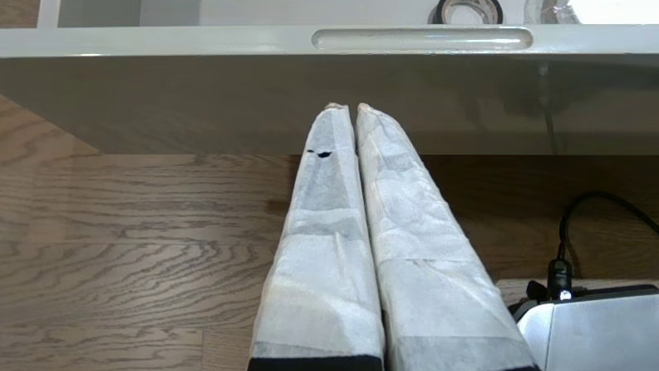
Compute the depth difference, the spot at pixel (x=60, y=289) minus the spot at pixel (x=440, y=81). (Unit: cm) around 52.5 centimetres
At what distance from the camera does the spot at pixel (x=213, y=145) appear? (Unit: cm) around 47.1 centimetres
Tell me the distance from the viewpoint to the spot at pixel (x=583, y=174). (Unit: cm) around 90.7 centimetres
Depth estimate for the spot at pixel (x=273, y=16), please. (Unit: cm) around 53.2 centimetres
